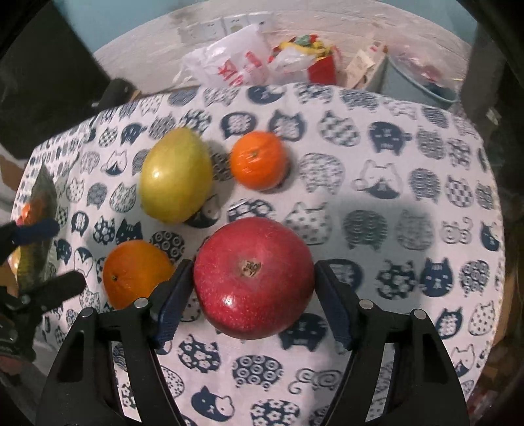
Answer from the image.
object width the small tangerine (centimeters): 5
the small tangerine at (258,160) to the red apple at (254,276) straight line (centimeters): 8
depth order the yellow-green pear vs the red apple - farther: yellow-green pear
the small tangerine depth estimate (centimeters): 14
